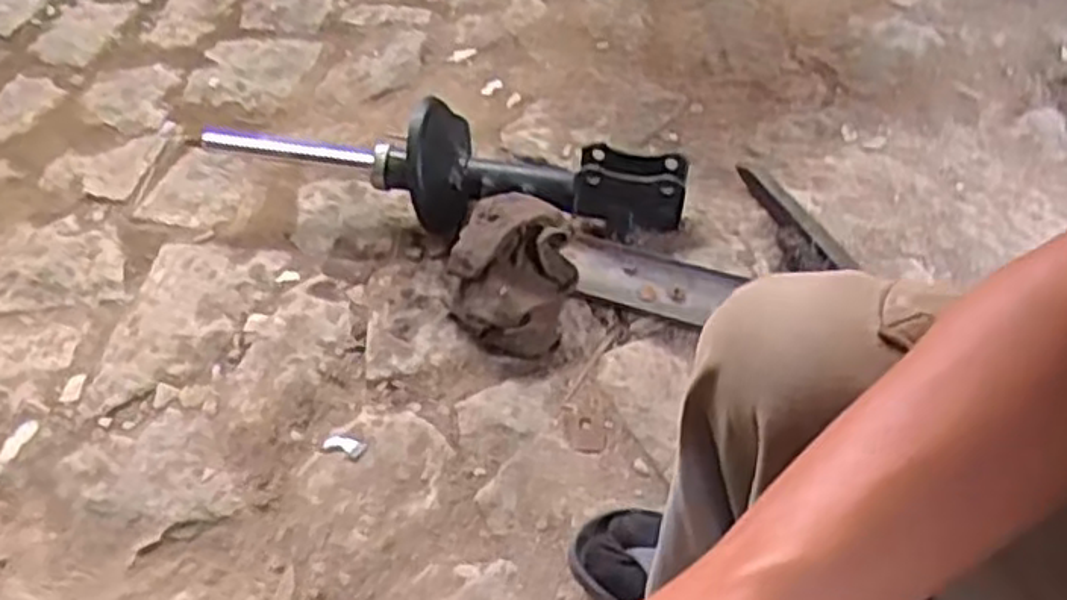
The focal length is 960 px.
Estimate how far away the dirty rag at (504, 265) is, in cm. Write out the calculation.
Edges: (512, 193), (512, 357)
Real size ≈ 18.2 cm
Apparent size = 357 − 193 = 164 px
Distance from the camera = focal length × real size / apparent size = 960 × 18.2 / 164 = 106.5 cm
